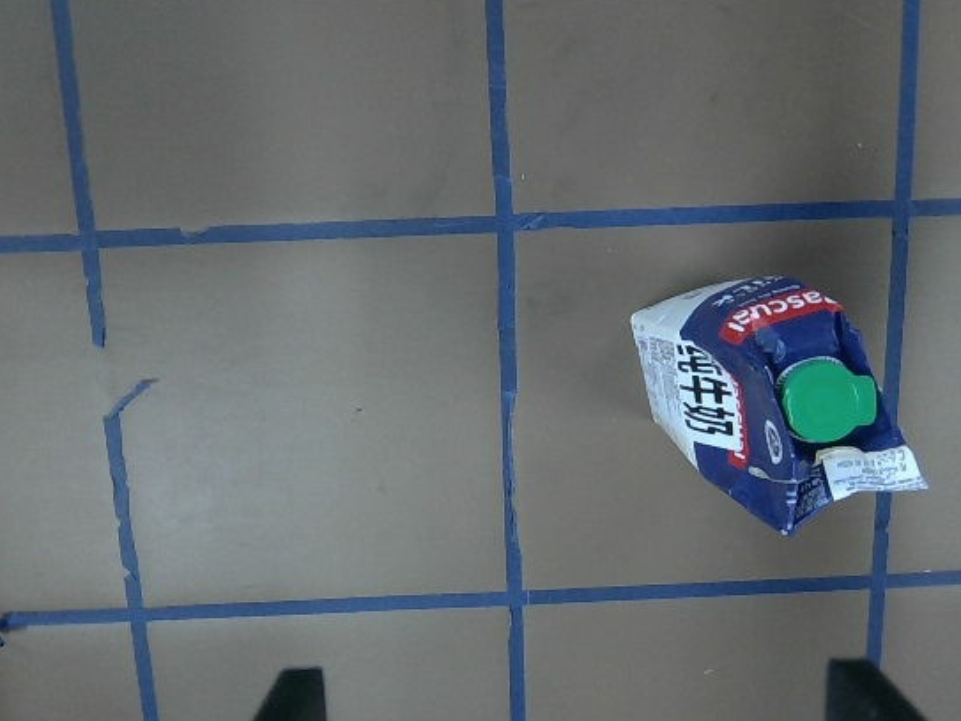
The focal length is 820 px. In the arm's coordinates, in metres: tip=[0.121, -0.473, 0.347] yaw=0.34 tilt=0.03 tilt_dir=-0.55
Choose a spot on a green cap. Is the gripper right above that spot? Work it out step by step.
Green cap: at (827, 401)
Where the gripper would land: (519, 401)
Error right in the picture ≈ 0.112 m
Error up in the picture ≈ 0.027 m
Picture right, in the arm's axes = (cos(yaw), sin(yaw)) = (cos(0.34), sin(0.34)) = (0.943, 0.333)
Picture up, in the arm's axes = (-sin(yaw), cos(yaw)) = (-0.333, 0.943)
Move = error right · picture right + error up · picture up = 0.112 · (0.943, 0.333) + 0.027 · (-0.333, 0.943) = (0.097, 0.063) m
Goal = tip + move = (0.121, -0.473) + (0.097, 0.063) = (0.218, -0.410) m
Length of the move = √(0.097² + 0.063²) = 0.116 m
Lined up (within 0.02 m)? 0.116 ≥ 0.02, so no
